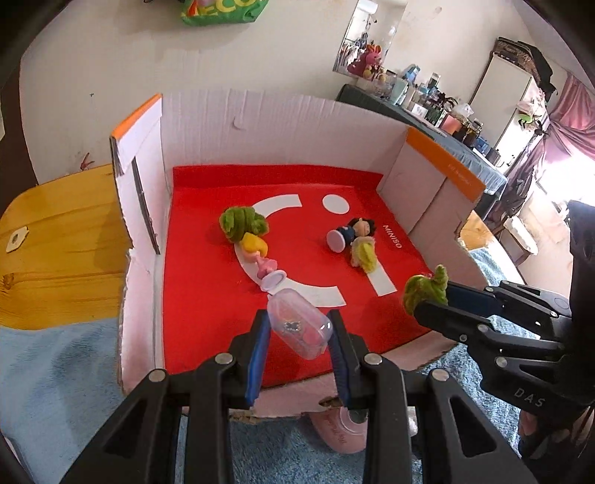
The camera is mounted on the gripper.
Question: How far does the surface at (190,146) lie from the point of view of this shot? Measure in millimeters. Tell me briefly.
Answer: Roughly 181 mm from the viewpoint.

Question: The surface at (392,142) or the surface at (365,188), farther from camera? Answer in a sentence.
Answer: That's the surface at (365,188).

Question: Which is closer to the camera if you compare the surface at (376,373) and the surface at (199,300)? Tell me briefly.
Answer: The surface at (376,373), I think.

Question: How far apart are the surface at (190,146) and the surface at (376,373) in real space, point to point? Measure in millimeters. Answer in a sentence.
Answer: It comes to 226 mm.

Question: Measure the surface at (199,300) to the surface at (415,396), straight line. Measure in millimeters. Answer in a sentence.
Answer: My estimate is 142 mm.

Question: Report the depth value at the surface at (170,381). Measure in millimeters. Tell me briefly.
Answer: Roughly 64 mm.

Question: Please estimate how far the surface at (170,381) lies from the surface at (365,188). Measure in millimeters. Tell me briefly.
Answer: Looks like 296 mm.

